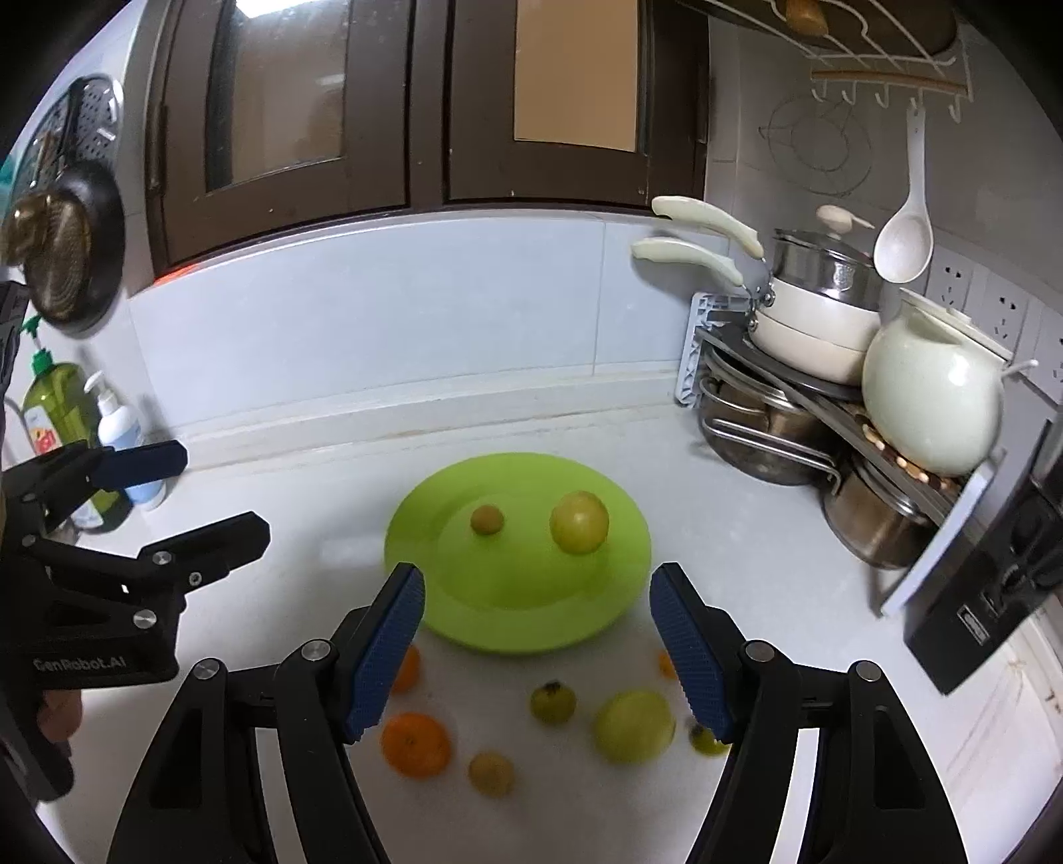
1. If you crop this photo a little at a time from the bottom edge, which of the orange fruit at (x=415, y=745) or the larger yellow fruit at (x=581, y=517) gets cut off first?
The orange fruit
2. If the arm was aimed at the larger yellow fruit at (x=581, y=517) but stopped at the orange fruit at (x=415, y=745), on which side of its target did it miss, right or left?
Left
3. Should I tell a person facing the camera to turn to their left from the larger yellow fruit at (x=581, y=517) to find the orange fruit at (x=415, y=745)?
No
4. If you moved straight from the lens to each object at the same pace, which trip, to the orange fruit at (x=415, y=745) or the larger yellow fruit at (x=581, y=517), would be quicker?
The orange fruit
5. Suppose the orange fruit at (x=415, y=745) and the larger yellow fruit at (x=581, y=517) traded spots. Would the orange fruit at (x=415, y=745) then be farther from the camera than the larger yellow fruit at (x=581, y=517)?
Yes
